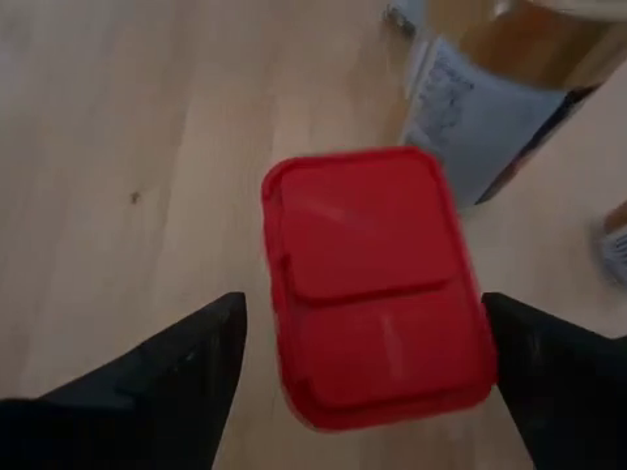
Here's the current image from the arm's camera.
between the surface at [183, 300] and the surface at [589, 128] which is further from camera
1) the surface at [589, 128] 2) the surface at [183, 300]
1
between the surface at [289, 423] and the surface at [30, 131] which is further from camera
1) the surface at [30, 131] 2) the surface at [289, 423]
1
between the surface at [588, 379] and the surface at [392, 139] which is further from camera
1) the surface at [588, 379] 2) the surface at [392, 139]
2
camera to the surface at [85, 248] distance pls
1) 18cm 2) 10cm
1
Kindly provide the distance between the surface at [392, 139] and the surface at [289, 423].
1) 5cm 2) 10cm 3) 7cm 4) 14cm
4
